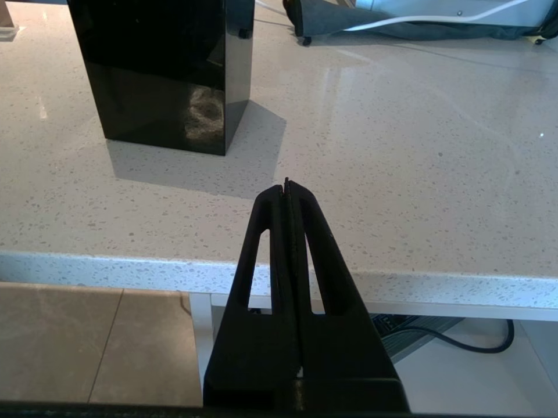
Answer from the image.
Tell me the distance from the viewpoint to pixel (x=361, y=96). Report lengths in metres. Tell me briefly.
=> In camera coordinates, pixel (x=361, y=96) has a depth of 0.491 m.
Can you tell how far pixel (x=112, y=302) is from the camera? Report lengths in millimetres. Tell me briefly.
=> In camera coordinates, pixel (x=112, y=302) has a depth of 1152 mm.
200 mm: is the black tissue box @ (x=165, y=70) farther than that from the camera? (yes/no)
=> yes
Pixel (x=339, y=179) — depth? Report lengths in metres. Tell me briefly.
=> Pixel (x=339, y=179) has a depth from the camera of 0.362 m.
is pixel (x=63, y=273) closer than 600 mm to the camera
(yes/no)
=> yes
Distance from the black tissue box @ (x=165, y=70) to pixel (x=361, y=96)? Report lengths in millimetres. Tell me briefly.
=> The distance from pixel (x=361, y=96) to the black tissue box @ (x=165, y=70) is 269 mm.
